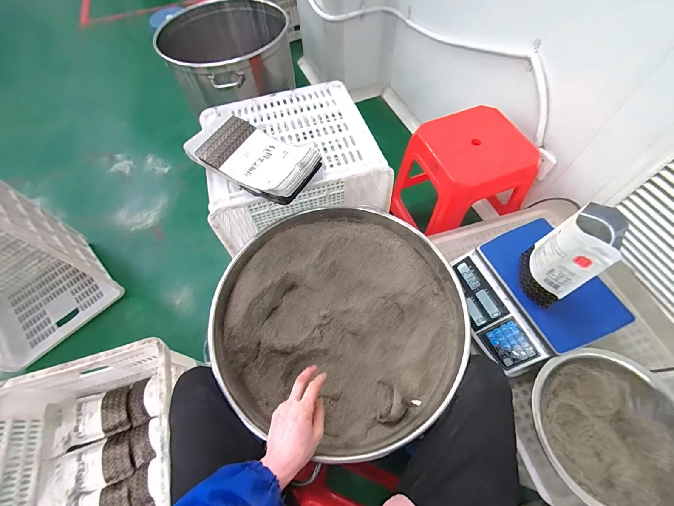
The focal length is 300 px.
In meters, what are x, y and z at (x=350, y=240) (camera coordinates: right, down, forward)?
(0.033, -0.030, 0.744)

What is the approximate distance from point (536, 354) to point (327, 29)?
64.84 inches

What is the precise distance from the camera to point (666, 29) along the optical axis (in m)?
0.63

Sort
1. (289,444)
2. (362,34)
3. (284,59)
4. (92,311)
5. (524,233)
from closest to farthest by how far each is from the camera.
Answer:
(289,444) < (524,233) < (92,311) < (284,59) < (362,34)

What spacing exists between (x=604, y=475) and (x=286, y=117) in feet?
3.34

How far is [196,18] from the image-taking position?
1.36 metres

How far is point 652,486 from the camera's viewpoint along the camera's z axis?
1.718ft

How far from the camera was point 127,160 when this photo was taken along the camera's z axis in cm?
164.0

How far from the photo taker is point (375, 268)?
29.48 inches

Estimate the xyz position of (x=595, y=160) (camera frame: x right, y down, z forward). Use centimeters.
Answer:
(72.3, -25.9, 84.3)

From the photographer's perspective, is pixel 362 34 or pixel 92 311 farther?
pixel 362 34

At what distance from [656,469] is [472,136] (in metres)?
0.83

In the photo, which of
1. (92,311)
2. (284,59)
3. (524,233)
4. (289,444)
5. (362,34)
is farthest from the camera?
(362,34)

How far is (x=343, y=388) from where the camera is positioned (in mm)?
733

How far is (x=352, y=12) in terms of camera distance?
141.1cm

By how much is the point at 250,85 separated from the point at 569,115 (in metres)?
1.19

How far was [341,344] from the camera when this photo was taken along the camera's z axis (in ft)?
2.46

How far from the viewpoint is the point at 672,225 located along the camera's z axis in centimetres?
74.0

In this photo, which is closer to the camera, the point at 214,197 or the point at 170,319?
the point at 214,197

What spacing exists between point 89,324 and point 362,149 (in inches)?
49.28

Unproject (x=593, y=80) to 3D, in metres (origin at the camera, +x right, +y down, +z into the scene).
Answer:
(0.690, -0.465, 0.810)

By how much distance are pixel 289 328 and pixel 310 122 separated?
20.63 inches
